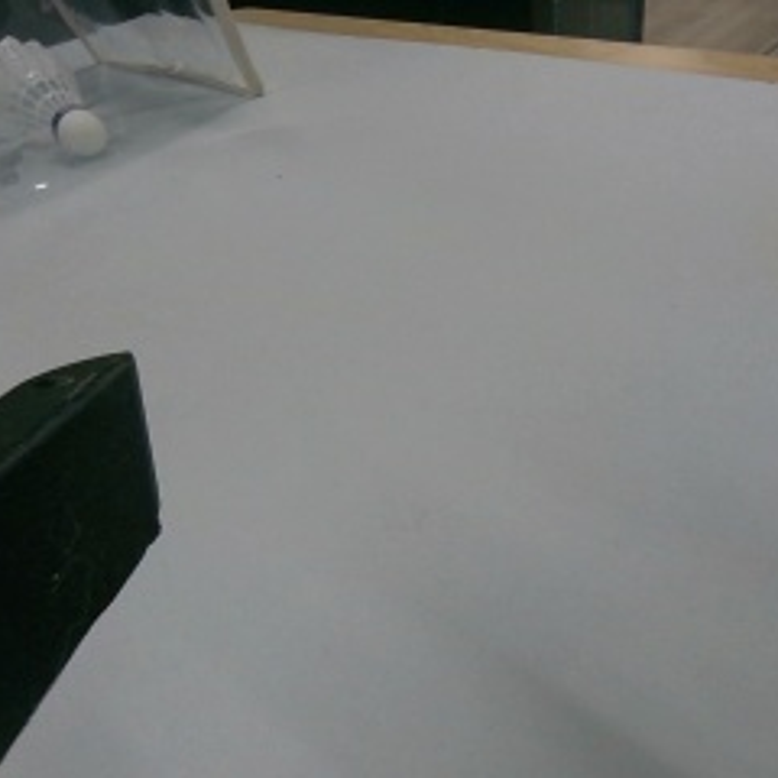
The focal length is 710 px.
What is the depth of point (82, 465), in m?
0.072
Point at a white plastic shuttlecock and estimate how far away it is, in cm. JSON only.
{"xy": [24, 89], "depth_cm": 41.2}
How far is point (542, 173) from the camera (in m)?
0.339
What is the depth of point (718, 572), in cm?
16.9
